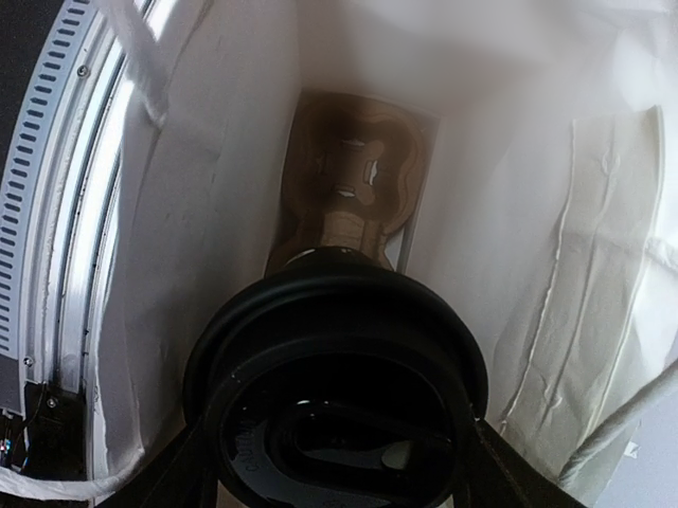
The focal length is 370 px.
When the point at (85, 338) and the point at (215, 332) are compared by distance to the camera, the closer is the point at (215, 332).
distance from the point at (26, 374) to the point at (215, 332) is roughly 34.3 centimeters
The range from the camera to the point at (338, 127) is 28.4 centimeters.
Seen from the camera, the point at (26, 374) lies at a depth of 26.4 centimeters.
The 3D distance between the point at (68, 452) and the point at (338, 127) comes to 42.6 centimeters.
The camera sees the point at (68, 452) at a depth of 27.9 centimeters.
